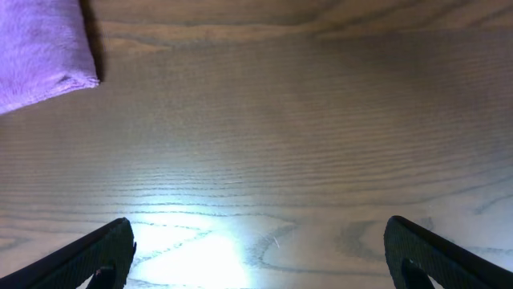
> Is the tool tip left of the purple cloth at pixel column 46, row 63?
Nope
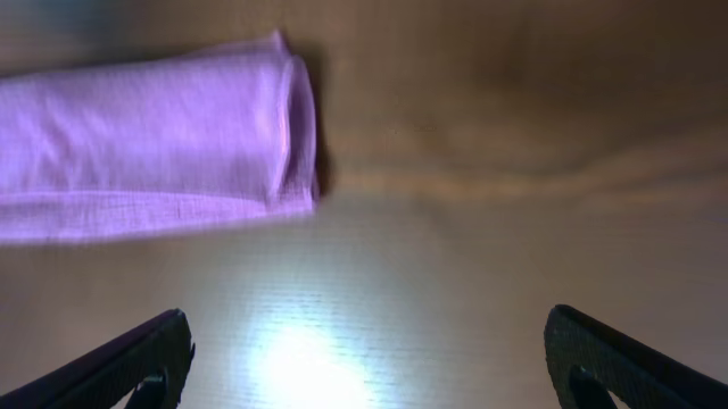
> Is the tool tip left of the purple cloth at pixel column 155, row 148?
Nope
